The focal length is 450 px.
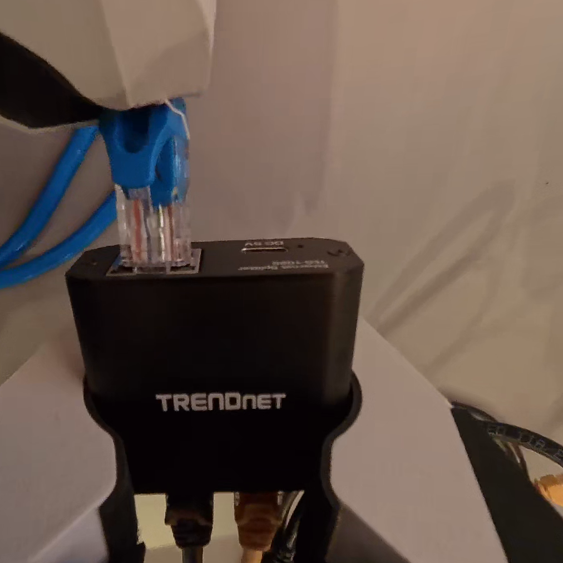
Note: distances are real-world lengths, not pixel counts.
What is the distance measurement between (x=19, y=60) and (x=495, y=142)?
18.1cm

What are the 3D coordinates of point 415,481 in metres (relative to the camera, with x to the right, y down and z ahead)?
(0.022, 0.034, 0.074)

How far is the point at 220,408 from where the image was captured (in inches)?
3.30

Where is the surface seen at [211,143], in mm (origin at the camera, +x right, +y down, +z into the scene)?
(-26, -47, 163)

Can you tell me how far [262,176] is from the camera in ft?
0.562

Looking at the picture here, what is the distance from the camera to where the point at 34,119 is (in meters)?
0.068

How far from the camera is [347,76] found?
174 mm

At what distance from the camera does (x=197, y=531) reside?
0.095 metres

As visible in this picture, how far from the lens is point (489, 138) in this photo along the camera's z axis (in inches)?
7.77

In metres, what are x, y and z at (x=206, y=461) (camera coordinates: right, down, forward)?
(-0.016, 0.038, 0.087)

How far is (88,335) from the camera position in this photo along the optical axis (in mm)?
77

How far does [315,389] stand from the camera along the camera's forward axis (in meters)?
0.085

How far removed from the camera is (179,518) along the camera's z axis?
92mm
